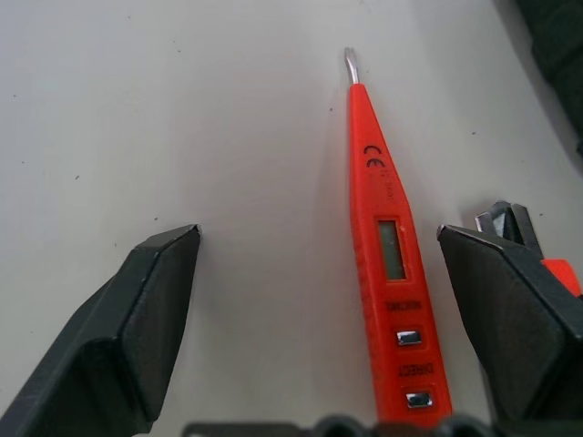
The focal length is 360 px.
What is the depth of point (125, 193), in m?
0.107
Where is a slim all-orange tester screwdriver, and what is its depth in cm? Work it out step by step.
Pixel: (387, 256)
Opposite edges: (353, 243), (414, 232)
Apparent size = sqrt((414 - 353)**2 + (243 - 232)**2) = 62 px
Real size ~ 1.7 cm
Depth = focal length * real size / apparent size = 360 * 1.7 / 62 = 9.9 cm
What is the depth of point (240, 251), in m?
0.104
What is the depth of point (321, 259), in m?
0.104
